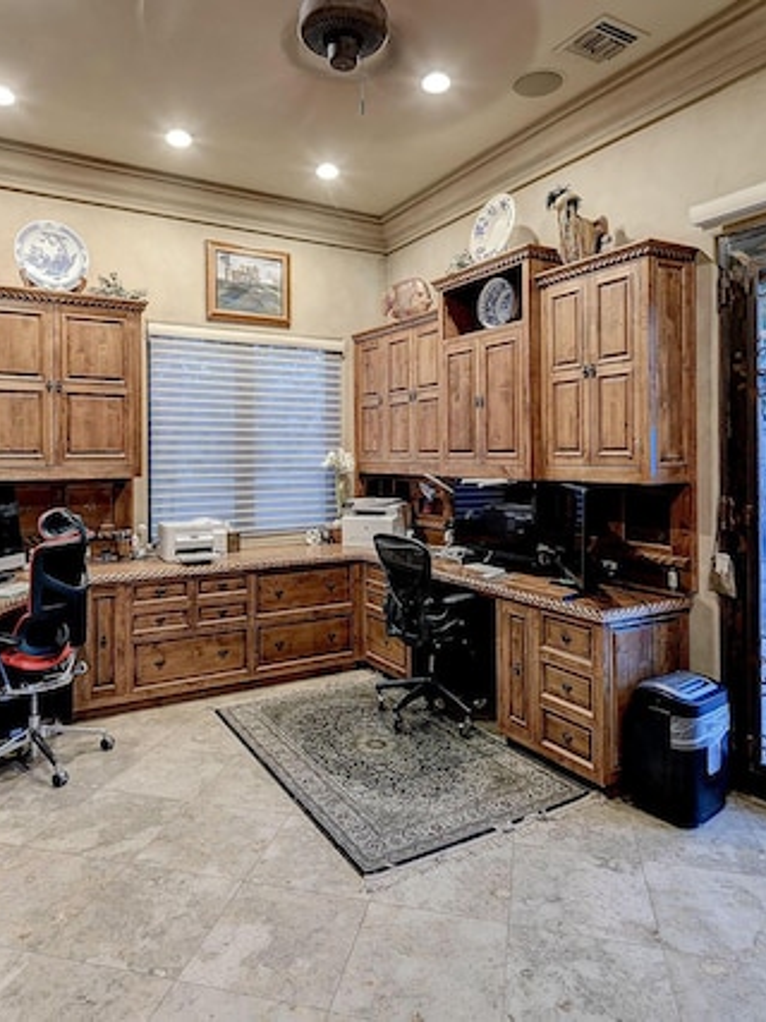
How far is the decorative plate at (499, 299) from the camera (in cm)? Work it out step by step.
Opposite edges: (497, 276), (497, 327)
Physical size ≈ 30.5 cm
Size in pixels = 327 − 276 = 51 px
Focal length ≈ 710 px
Depth = focal length × physical size ÷ size in pixels = 710 × 30.5 ÷ 51 = 424.6 cm
